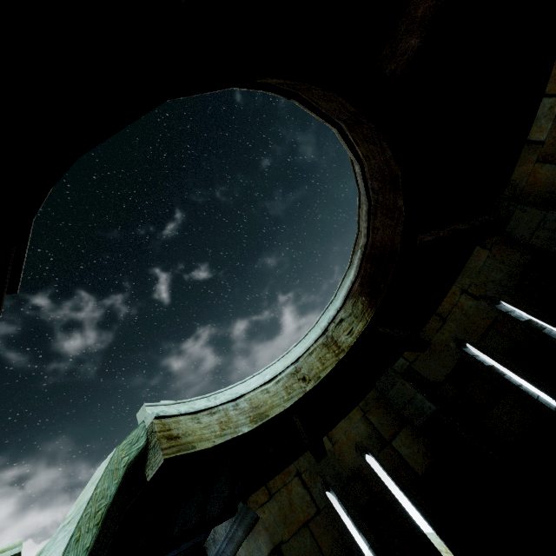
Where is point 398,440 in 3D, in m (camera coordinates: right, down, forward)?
(2.17, 2.93, 5.02)

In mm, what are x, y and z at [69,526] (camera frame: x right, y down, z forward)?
(-1347, 1611, 1800)

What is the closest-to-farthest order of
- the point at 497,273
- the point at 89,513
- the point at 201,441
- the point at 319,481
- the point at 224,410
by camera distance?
the point at 89,513
the point at 201,441
the point at 224,410
the point at 497,273
the point at 319,481

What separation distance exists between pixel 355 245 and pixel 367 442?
3944mm

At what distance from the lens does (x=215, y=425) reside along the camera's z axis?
2986mm

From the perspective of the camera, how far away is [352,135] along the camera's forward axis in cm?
223

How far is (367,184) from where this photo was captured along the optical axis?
8.89 feet

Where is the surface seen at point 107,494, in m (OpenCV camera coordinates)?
(-1.27, 1.61, 2.06)

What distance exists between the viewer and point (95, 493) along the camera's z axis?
2.00m

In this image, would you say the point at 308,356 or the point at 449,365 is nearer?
the point at 308,356

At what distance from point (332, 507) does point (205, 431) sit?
331cm

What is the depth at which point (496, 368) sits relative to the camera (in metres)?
4.86

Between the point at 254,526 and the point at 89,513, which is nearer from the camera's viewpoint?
the point at 89,513

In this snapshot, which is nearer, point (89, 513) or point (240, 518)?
point (89, 513)

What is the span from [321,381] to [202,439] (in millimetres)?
1453

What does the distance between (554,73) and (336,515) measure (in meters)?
6.85

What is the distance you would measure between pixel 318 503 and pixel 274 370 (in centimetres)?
290

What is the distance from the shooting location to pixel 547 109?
3.51m

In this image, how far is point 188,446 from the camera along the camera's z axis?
2.65 m

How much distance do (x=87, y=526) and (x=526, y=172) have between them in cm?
614

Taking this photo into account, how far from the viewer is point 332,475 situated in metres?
4.99

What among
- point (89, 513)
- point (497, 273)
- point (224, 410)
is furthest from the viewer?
point (497, 273)

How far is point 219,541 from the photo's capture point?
5.11 meters
